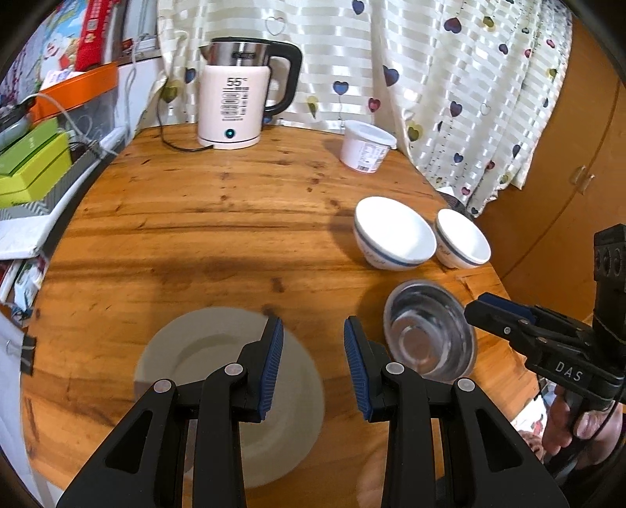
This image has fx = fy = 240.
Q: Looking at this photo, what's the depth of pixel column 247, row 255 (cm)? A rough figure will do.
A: Looking through the camera, pixel column 247, row 255 is about 28 cm away.
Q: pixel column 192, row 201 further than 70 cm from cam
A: No.
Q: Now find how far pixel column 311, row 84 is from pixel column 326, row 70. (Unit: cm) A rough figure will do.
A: distance from pixel column 326, row 70 to pixel column 311, row 84 is roughly 6 cm
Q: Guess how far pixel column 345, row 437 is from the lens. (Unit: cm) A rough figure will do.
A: The distance between the lens and pixel column 345, row 437 is 17 cm.
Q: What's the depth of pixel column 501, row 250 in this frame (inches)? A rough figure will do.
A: The depth of pixel column 501, row 250 is 34 in.
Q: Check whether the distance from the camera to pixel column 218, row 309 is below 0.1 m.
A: No.
